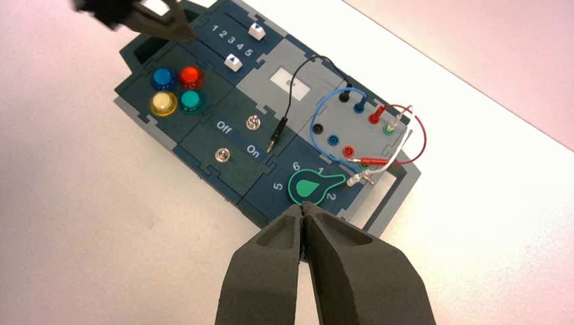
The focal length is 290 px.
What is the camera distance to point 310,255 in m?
0.121

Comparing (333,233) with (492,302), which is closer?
(333,233)

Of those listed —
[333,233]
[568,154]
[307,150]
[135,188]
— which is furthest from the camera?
[568,154]

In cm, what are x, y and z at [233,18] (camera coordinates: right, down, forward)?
(-7.1, -19.5, 39.2)

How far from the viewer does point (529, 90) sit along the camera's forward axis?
472 mm

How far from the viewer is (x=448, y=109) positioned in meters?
0.470

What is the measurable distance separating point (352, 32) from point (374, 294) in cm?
51.3

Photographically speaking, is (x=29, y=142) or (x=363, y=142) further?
(x=29, y=142)

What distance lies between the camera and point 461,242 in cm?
41.1

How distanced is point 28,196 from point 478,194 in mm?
648

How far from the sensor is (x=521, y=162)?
451 mm

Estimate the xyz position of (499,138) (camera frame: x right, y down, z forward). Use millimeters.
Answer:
(345, -37, 461)

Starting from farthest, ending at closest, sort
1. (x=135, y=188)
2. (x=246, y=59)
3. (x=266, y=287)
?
(x=135, y=188) > (x=246, y=59) > (x=266, y=287)

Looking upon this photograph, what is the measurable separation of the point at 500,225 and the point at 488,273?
7.5 centimetres

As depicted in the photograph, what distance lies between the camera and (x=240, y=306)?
0.069 metres

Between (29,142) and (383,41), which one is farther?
(383,41)

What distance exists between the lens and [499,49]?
0.497m

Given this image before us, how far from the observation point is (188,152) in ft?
1.100

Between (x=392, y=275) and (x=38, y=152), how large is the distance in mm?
515

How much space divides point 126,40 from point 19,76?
6.56 inches

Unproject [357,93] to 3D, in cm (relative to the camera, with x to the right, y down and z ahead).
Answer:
(9.2, -8.8, 37.1)

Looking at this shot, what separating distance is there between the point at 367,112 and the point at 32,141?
0.476 m

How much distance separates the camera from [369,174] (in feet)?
1.086
